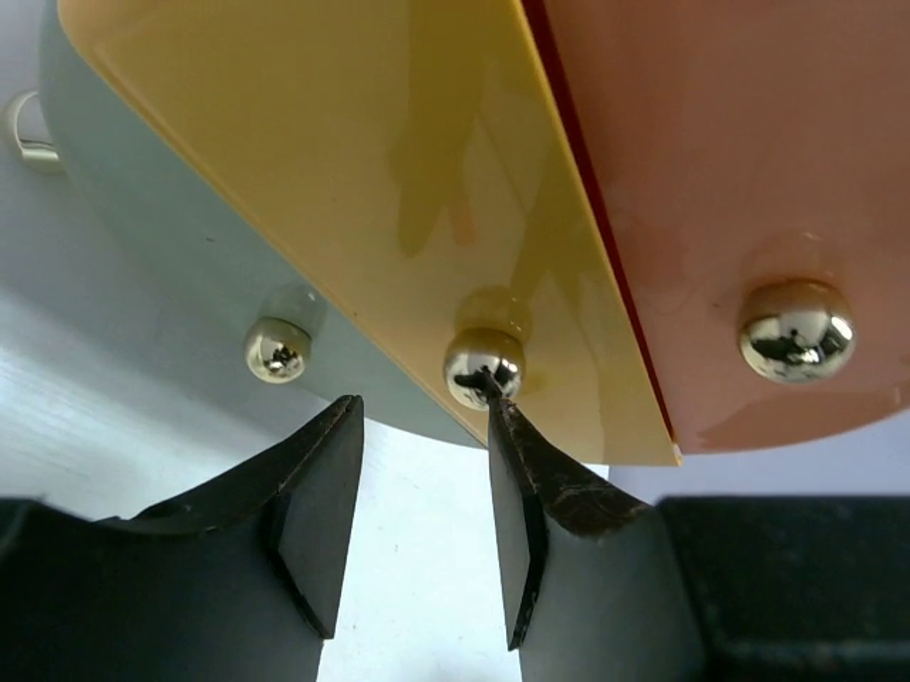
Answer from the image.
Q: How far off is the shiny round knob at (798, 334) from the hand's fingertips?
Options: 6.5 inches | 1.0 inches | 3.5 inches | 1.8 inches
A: 3.5 inches
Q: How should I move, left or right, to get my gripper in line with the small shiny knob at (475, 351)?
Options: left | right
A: right
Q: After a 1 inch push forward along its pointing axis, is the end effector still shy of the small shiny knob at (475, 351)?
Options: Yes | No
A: No
